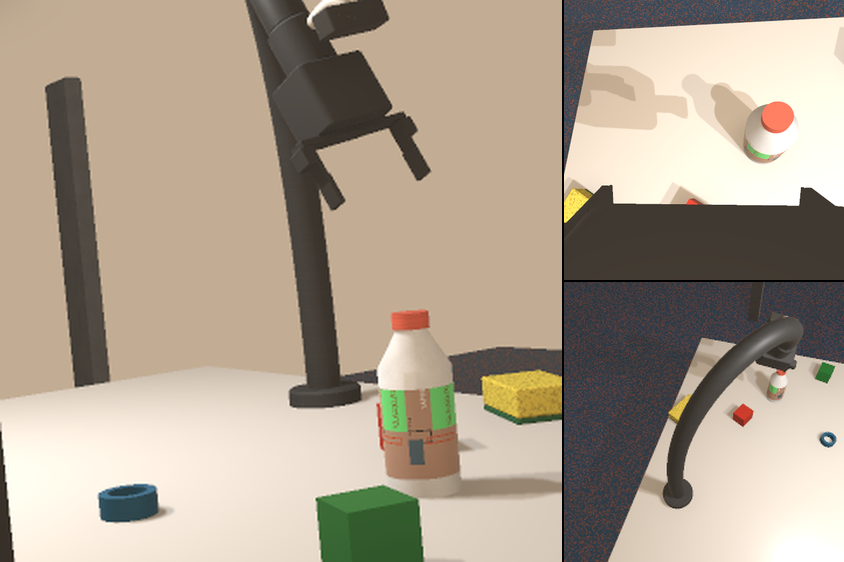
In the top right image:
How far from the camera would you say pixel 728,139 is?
around 39.1 centimeters
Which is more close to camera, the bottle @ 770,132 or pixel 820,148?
the bottle @ 770,132
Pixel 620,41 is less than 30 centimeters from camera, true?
nope
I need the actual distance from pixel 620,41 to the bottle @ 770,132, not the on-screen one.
around 36.7 centimeters
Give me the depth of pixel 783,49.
around 41.4 centimeters
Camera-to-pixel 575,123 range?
around 43.5 centimeters
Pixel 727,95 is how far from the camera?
around 40.8 centimeters
